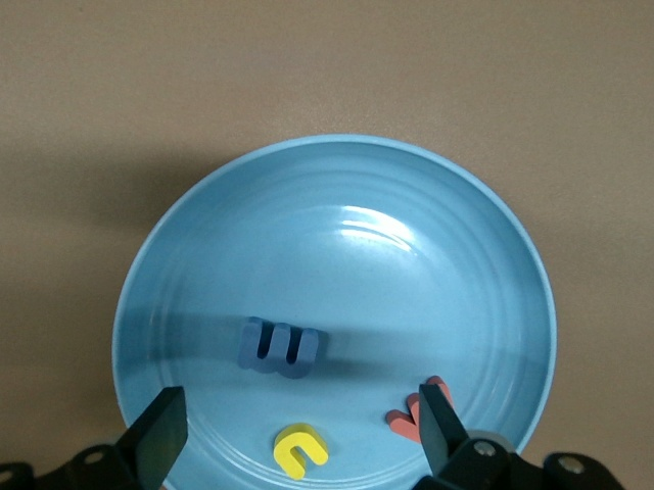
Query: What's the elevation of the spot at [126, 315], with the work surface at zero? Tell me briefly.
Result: Measured up from the work surface, the spot at [126, 315] is at 23 millimetres.
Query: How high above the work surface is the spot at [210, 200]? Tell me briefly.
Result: Relative to the work surface, the height of the spot at [210, 200] is 20 millimetres.
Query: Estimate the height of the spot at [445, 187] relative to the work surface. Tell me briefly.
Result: The spot at [445, 187] is 16 millimetres above the work surface.
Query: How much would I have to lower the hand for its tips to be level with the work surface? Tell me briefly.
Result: The tool tip's height over the work surface is 37 millimetres.
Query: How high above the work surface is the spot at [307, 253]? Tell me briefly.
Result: The spot at [307, 253] is 0 millimetres above the work surface.
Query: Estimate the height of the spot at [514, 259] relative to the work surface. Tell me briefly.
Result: Measured up from the work surface, the spot at [514, 259] is at 19 millimetres.
